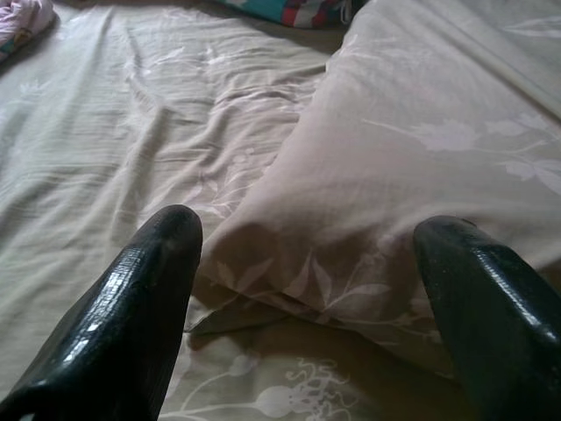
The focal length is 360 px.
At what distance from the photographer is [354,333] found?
281 millimetres

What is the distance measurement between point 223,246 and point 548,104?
30.7 centimetres

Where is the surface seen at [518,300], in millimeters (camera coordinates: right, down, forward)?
(42, 16, 61)

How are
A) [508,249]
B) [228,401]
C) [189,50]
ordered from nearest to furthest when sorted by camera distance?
[508,249] → [228,401] → [189,50]

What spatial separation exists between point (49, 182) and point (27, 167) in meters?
0.051

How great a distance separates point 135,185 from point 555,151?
0.419 m

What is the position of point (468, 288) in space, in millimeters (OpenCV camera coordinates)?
(40, 17, 75)

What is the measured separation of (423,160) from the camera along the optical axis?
0.917ft

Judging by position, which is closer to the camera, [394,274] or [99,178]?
[394,274]

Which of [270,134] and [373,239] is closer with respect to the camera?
[373,239]

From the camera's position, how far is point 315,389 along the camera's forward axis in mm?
269

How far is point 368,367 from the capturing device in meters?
0.271

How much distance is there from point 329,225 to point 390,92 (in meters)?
0.187

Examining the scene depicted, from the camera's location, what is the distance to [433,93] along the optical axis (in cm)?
34.8

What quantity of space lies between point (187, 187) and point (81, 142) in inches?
7.54

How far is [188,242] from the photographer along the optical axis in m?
0.089

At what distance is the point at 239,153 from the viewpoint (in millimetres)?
470

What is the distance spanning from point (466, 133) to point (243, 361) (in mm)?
268

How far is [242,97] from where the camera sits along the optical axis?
559 mm

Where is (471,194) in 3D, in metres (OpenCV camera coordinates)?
(0.135, -0.013, 0.249)

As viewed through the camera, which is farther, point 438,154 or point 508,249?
point 438,154

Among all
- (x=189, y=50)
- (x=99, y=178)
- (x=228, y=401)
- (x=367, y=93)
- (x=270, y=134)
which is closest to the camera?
(x=228, y=401)

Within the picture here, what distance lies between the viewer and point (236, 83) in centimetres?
58.9
